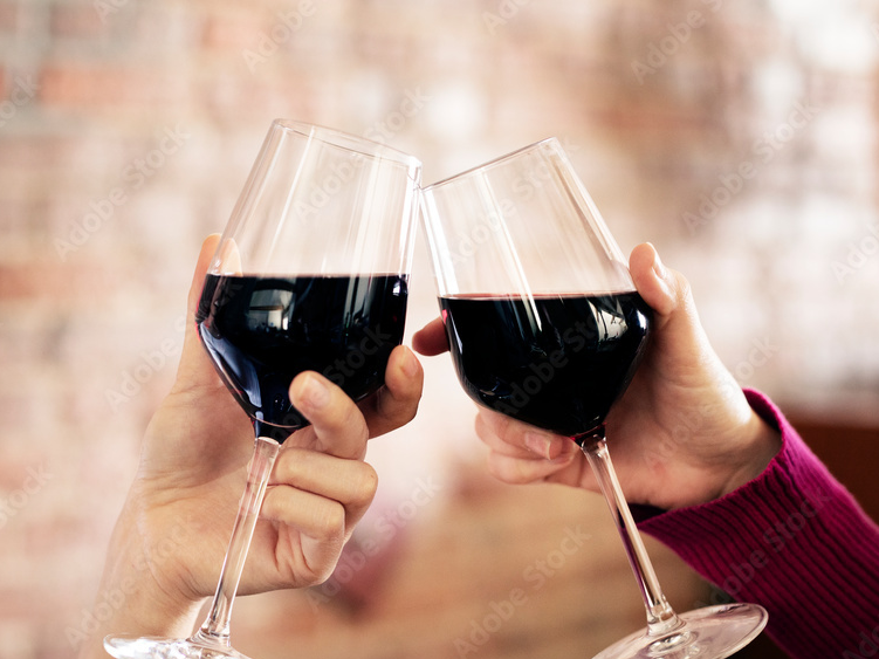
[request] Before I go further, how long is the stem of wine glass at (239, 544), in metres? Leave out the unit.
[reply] 0.081
